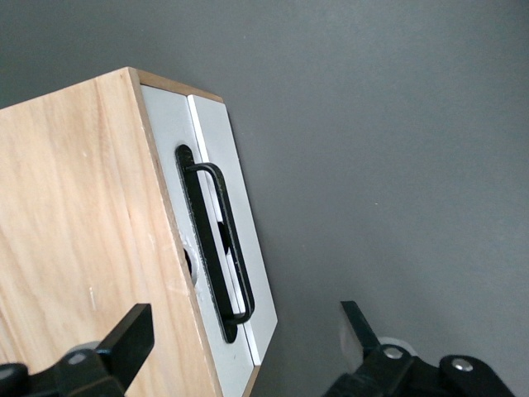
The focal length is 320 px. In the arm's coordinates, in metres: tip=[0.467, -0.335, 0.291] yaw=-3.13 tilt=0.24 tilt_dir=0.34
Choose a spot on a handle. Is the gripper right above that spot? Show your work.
Handle: at (188, 169)
Where the gripper would land: (307, 212)
Gap right in the picture ≈ -0.094 m
Gap up in the picture ≈ 0.070 m
Picture right, in the arm's axes = (cos(yaw), sin(yaw)) = (cos(-3.13), sin(-3.13)) = (-1.000, -0.012)
Picture up, in the arm's axes = (-sin(yaw), cos(yaw)) = (0.012, -1.000)
Move = gap right × picture right + gap up × picture up = -0.094 × (-1.000, -0.012) + 0.070 × (0.012, -1.000) = (0.095, -0.069) m
New position = tip + move = (0.467, -0.335) + (0.095, -0.069) = (0.562, -0.404) m
Distance to move = √(0.095² + (-0.069)²) = 0.117 m
Lined up (within 0.02 m)? 0.117 ≥ 0.02, so no
